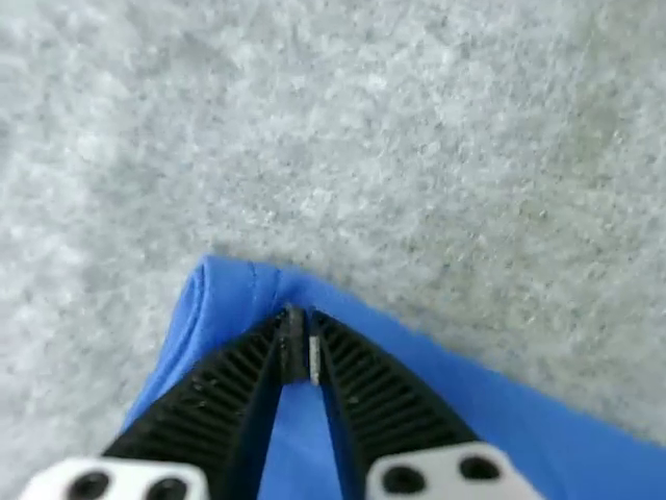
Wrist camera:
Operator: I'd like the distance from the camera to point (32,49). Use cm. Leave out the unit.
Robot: 10.6
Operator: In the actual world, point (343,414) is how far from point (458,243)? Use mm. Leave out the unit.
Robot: 52
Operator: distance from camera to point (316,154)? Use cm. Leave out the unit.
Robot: 11.3
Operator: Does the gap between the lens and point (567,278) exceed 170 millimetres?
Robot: No
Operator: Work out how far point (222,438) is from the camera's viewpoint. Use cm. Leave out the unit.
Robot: 8.3
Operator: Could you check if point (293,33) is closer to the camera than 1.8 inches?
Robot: No
